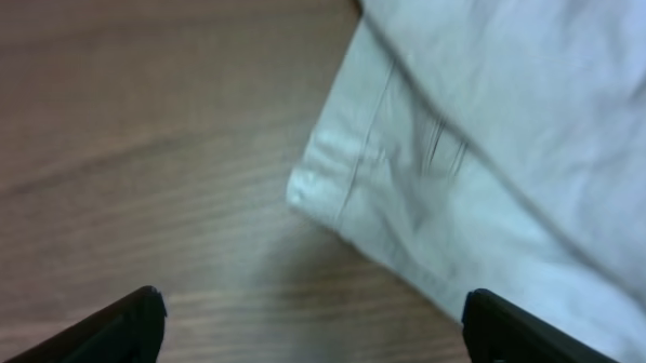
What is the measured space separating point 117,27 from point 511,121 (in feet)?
0.953

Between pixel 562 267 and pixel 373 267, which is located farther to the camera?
pixel 373 267

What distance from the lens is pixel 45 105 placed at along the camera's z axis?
0.262 m

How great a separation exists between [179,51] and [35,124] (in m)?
0.124

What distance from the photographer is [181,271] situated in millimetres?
253

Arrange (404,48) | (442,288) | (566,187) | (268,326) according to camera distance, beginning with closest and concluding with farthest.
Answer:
1. (566,187)
2. (442,288)
3. (404,48)
4. (268,326)

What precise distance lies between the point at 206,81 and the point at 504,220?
0.226 meters

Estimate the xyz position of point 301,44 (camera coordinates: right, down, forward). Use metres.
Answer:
(-0.017, -0.107, 0.272)

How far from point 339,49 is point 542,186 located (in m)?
0.170

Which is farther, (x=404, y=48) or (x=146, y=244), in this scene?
(x=146, y=244)

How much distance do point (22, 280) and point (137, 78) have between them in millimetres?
173

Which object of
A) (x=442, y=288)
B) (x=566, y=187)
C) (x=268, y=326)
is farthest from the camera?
(x=268, y=326)

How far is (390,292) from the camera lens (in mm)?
256

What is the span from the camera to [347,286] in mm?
256

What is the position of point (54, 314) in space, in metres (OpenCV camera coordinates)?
(-0.196, 0.097, 0.248)

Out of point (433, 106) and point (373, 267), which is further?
point (373, 267)

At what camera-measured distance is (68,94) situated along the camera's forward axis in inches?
10.38

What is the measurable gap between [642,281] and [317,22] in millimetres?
255

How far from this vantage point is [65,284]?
25.0 centimetres

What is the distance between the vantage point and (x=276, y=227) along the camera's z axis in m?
0.258

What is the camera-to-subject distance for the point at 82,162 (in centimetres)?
25.9

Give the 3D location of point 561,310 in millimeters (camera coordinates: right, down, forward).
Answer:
(125, 68, 187)

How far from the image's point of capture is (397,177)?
9.00 inches
